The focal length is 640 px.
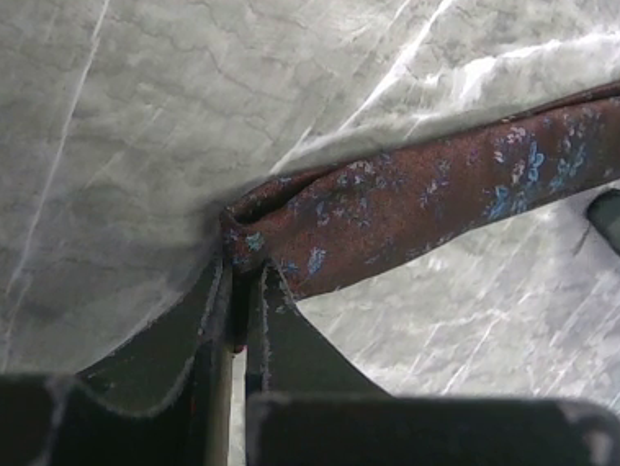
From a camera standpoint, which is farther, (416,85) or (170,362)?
(416,85)

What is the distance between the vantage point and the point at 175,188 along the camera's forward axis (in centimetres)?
14.2

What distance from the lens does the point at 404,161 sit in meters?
0.177

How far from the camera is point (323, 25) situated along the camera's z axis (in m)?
0.149

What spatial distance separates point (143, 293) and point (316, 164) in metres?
0.054

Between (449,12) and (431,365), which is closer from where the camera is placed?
(449,12)

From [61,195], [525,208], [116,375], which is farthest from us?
[525,208]

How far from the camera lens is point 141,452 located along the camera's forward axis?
0.153ft

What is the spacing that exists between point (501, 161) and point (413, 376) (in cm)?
8.4

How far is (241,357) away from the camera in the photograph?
89 millimetres

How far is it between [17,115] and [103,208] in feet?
0.089

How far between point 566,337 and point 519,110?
0.133 meters

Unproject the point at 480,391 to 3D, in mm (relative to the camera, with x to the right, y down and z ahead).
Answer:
(68, 64, 267)

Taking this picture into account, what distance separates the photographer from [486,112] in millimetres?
200

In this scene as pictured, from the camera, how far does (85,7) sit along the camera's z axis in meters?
0.115

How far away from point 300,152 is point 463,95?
6.0 centimetres

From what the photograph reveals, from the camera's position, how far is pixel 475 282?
0.765 ft

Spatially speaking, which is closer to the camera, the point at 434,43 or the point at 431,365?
the point at 434,43

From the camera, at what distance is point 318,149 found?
6.43 inches

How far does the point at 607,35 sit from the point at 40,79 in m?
0.195

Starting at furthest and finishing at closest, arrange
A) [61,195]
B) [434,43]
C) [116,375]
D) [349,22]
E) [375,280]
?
[375,280] → [434,43] → [349,22] → [61,195] → [116,375]

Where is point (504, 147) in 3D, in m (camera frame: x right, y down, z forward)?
(0.059, -0.026, 0.198)

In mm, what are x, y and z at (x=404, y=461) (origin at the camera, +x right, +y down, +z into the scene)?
(5, 11, 33)
